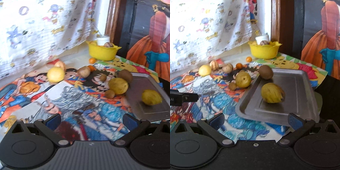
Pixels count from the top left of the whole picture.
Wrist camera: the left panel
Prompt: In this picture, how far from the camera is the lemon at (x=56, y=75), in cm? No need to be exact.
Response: It's about 30 centimeters away.

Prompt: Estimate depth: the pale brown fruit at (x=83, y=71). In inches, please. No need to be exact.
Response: Looks like 14 inches.

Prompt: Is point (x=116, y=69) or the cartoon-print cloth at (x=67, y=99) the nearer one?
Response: The cartoon-print cloth at (x=67, y=99).

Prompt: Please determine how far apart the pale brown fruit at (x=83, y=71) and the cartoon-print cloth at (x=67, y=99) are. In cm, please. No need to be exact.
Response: Just about 13 centimeters.

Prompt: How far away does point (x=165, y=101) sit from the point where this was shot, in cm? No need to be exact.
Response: Looks like 27 centimeters.

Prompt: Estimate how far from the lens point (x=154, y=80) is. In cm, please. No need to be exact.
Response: It's about 38 centimeters away.

